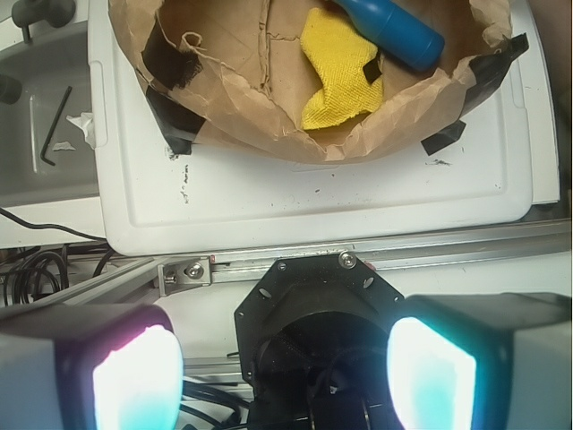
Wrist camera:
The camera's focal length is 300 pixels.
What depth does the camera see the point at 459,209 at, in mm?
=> 278
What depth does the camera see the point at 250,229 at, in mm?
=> 294
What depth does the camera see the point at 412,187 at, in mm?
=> 281
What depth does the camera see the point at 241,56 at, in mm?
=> 283
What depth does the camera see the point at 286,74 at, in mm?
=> 281
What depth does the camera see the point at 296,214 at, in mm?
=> 290
